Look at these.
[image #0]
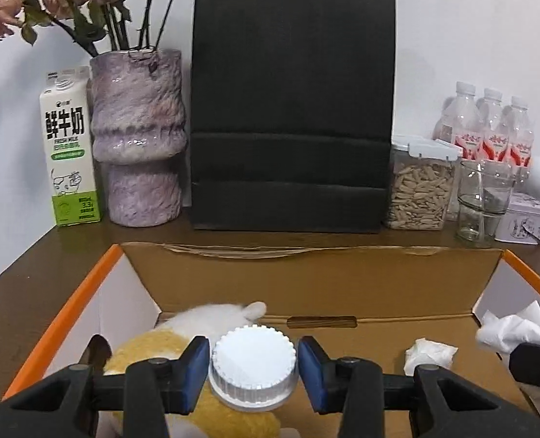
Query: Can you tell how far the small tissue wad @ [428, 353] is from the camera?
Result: 22.6 centimeters
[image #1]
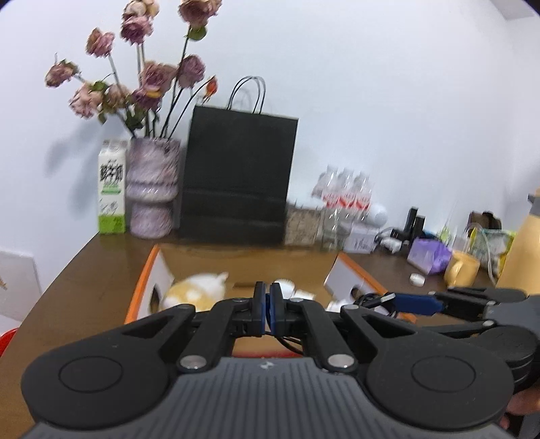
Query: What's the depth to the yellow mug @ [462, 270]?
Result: 51.1 centimeters
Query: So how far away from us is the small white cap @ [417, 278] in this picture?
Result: 55.2 centimeters
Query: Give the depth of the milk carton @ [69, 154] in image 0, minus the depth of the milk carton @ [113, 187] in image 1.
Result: -7.5 centimeters
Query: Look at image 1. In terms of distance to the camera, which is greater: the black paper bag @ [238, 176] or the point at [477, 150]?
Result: the point at [477, 150]
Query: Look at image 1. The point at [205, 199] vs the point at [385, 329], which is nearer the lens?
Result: the point at [385, 329]
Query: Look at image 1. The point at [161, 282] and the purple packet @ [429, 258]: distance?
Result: 67.1 centimeters
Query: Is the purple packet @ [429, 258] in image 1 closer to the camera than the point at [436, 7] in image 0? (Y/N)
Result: N
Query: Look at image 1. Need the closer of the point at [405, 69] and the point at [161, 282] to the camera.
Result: the point at [161, 282]
